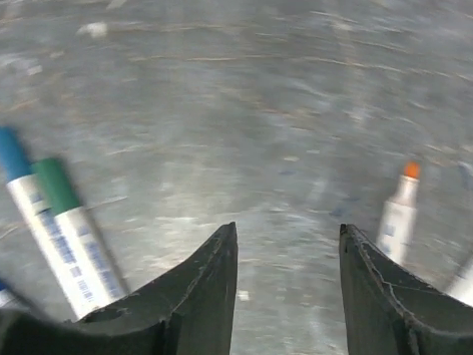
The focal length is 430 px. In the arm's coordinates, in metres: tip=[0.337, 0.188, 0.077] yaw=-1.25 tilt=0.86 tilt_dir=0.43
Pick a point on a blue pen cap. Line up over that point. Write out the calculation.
Blue pen cap: pixel (7, 149)
Spot straight below the gripper: (307, 213)
Error right in the image ≈ -0.159 m
Error up in the image ≈ 0.032 m
Image right, in the arm's axes = (cos(yaw), sin(yaw)) = (cos(-1.25), sin(-1.25)) = (0.315, -0.949)
Image up, in the arm's axes = (-sin(yaw), cos(yaw)) = (0.949, 0.315)
Move = error right * image right + error up * image up = -0.159 * (0.315, -0.949) + 0.032 * (0.949, 0.315) = (-0.020, 0.161) m
New position = tip + move = (0.337, 0.188) + (-0.020, 0.161) = (0.317, 0.349) m
Distance to move = sqrt((-0.020)^2 + 0.161^2) = 0.162 m
Already lined up (within 0.02 m)? 0.162 >= 0.02, so no
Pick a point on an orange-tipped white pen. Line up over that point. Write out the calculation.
Orange-tipped white pen: pixel (400, 210)
Spot straight below the gripper: (307, 213)
Error right in the image ≈ 0.045 m
Error up in the image ≈ 0.003 m
Image right, in the arm's axes = (cos(yaw), sin(yaw)) = (cos(-1.25), sin(-1.25)) = (0.315, -0.949)
Image up, in the arm's axes = (-sin(yaw), cos(yaw)) = (0.949, 0.315)
Move = error right * image right + error up * image up = 0.045 * (0.315, -0.949) + 0.003 * (0.949, 0.315) = (0.017, -0.042) m
New position = tip + move = (0.337, 0.188) + (0.017, -0.042) = (0.354, 0.146) m
Distance to move = sqrt(0.017^2 + (-0.042)^2) = 0.045 m
Already lined up (within 0.02 m)? 0.045 >= 0.02, so no
